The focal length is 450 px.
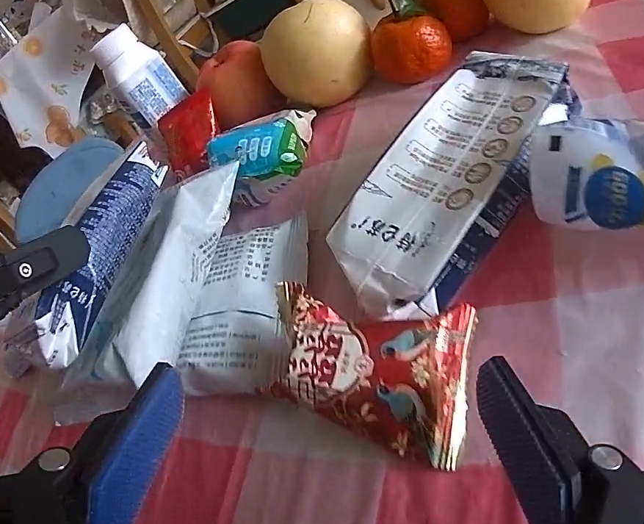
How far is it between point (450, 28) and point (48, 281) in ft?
0.933

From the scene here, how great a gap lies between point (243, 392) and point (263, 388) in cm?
1.0

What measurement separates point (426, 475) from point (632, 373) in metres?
0.072

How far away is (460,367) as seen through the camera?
138mm

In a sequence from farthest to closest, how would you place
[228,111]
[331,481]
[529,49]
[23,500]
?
[228,111], [529,49], [331,481], [23,500]

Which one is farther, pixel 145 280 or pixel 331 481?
pixel 145 280

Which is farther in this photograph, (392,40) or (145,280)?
(392,40)

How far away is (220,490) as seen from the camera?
0.517 feet

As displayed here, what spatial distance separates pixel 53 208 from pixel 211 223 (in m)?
0.683

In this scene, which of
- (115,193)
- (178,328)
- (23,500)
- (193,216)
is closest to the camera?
(23,500)

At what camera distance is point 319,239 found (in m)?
0.225

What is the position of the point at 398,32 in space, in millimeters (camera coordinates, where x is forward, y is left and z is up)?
(255, -48, 144)

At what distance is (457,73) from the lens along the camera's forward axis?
0.653 ft

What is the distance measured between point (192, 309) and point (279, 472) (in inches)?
3.02

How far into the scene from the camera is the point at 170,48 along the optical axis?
123.5 centimetres

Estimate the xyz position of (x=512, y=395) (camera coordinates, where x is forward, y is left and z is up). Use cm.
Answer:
(8.7, -4.0, -2.8)

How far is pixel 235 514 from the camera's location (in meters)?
0.148

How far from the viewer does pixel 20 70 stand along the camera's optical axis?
1.094 metres

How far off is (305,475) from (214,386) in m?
0.056

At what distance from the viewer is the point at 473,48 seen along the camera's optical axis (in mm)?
274

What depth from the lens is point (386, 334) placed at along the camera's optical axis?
0.139 metres

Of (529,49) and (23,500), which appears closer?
(23,500)

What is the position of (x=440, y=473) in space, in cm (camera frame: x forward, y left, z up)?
(12.5, -3.6, -6.6)
